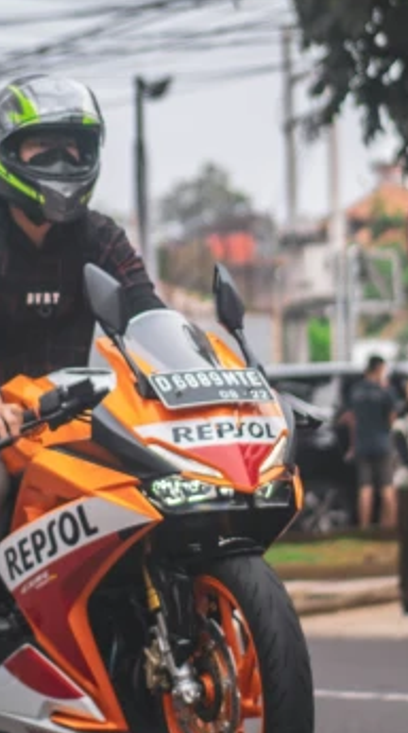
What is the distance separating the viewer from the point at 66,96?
25.5 ft

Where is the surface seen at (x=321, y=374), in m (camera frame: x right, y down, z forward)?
(1.32, 0.09, 31.74)

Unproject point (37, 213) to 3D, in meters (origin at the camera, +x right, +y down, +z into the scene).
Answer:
(-0.46, -0.42, 7.74)

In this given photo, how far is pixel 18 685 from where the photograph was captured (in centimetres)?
769

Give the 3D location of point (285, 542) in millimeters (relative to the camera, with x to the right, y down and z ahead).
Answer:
(704, 1519, 24671)

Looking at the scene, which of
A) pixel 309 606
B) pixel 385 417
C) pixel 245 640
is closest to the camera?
pixel 245 640

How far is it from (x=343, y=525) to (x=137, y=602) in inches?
893

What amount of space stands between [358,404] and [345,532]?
8.76ft

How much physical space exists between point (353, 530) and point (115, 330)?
58.3 ft

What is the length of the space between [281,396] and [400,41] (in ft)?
47.3

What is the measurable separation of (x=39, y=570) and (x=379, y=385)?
20.5m

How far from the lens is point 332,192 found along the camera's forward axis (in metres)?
55.5

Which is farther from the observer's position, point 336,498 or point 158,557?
point 336,498

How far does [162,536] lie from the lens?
7057mm

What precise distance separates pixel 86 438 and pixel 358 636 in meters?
9.09

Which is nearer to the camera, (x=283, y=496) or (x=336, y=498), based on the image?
(x=283, y=496)

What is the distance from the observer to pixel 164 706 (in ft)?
24.1

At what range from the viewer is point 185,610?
7230 millimetres

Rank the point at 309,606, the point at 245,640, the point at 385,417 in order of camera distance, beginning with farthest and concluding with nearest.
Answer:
the point at 385,417 → the point at 309,606 → the point at 245,640

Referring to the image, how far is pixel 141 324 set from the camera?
7.31 meters

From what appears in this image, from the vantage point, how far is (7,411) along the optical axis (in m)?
7.37

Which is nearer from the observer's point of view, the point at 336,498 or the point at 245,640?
the point at 245,640

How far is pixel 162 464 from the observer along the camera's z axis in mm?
6997
